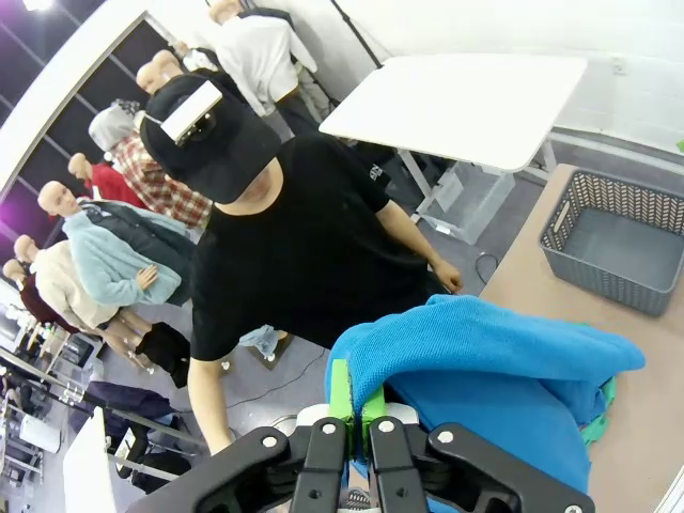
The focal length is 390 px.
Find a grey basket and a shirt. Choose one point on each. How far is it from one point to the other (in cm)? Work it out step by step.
Grey basket: at (611, 239), depth ≈ 71.5 cm
Shirt: at (312, 267), depth ≈ 77.2 cm
Difference in the image plane ≈ 65.8 cm
Depth difference = 77.2 - 71.5 = 5.7 cm
Straight-line distance = √(difference in the image plane² + depth difference²) = √(65.8² + 5.7²) = 66.0 cm
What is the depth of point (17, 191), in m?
4.696
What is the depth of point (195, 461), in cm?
230.2
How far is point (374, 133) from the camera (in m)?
1.534
